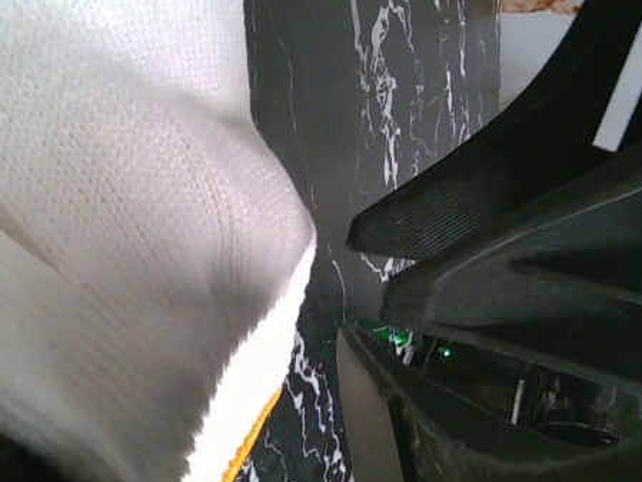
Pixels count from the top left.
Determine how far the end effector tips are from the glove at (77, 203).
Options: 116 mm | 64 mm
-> 64 mm
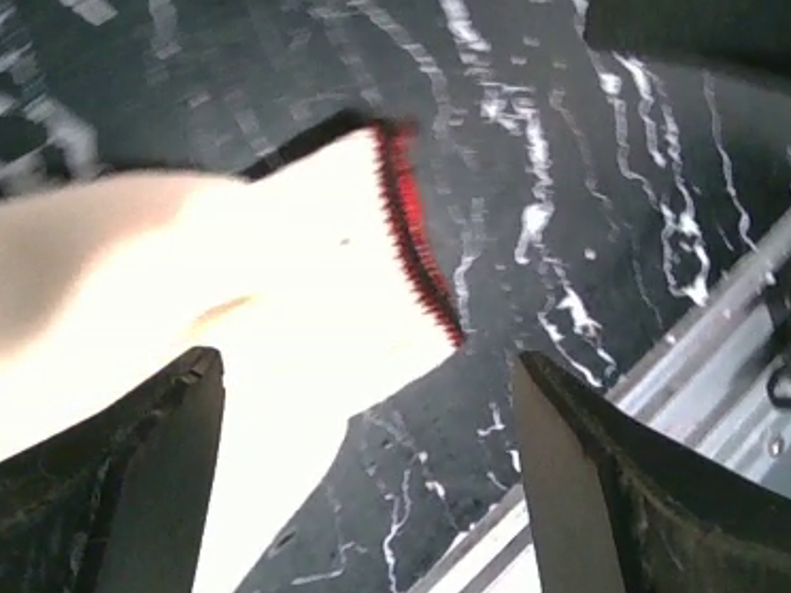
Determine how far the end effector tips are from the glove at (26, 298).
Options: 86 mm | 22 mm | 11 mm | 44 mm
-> 86 mm
